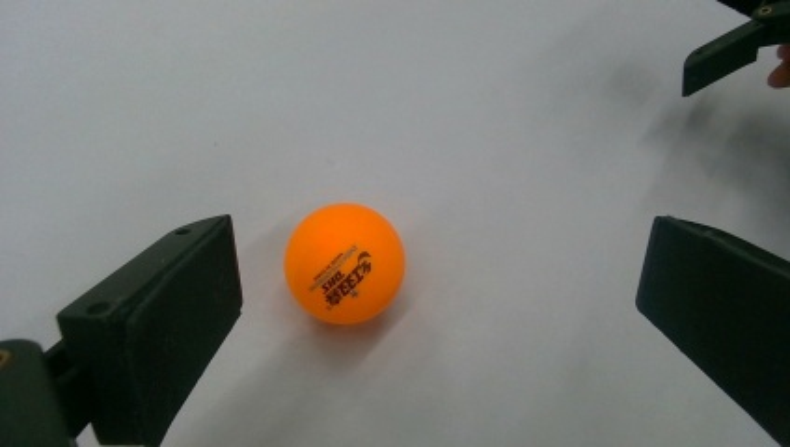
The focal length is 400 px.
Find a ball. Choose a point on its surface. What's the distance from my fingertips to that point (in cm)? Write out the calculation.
Where the fingertips would meet: at (431, 246), depth ≈ 11.2 cm
Ball: at (343, 265), depth ≈ 11.7 cm
Ahead = object depth - fingertip depth = 11.7 - 11.2 = 0.5 cm
Right of the fingertips ≈ -2.5 cm
Down from the fingertips ≈ 0.6 cm
Distance = sqrt(ahead^2 + right^2 + down^2) = sqrt(0.5^2 + (-2.5)^2 + 0.6^2) = 2.6 cm
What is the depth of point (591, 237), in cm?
19.1
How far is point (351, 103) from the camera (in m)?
0.205
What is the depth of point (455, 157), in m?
0.200
